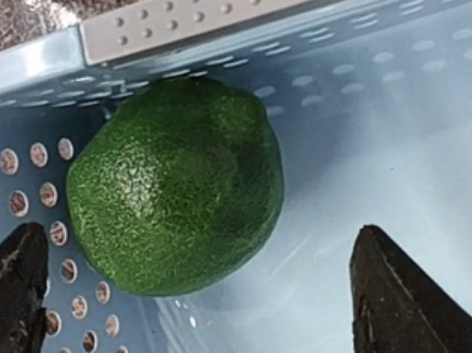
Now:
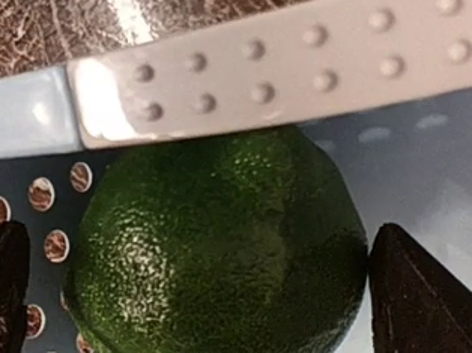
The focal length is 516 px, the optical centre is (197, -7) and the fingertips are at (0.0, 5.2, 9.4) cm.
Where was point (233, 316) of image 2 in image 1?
[194, 202]
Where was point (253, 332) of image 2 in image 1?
[203, 217]
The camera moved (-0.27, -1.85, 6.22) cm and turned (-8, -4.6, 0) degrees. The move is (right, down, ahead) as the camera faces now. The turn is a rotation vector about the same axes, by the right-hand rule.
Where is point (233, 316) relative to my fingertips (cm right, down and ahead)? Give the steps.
Same point in image 1: (194, 202)
Lens distortion: too large to triangulate
Depth by eye: about 7.4 cm
Right of the camera: about 0.6 cm
Down from the camera: about 5.3 cm
From the fingertips = (right, down, depth) - fingertips = (0.6, 5.3, 7.4) - (0.0, 5.2, 9.4) = (0.6, 0.1, -2.0) cm
Between the fingers? yes
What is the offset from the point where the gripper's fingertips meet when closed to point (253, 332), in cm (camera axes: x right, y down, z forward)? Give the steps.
Same point in image 1: (203, 217)
Lens distortion: too large to triangulate
Depth by eye: about 7.4 cm
Right of the camera: about 0.9 cm
Down from the camera: about 5.7 cm
From the fingertips = (right, down, depth) - fingertips = (0.9, 5.7, 7.4) - (0.0, 5.2, 9.4) = (0.9, 0.5, -2.0) cm
Between the fingers? yes
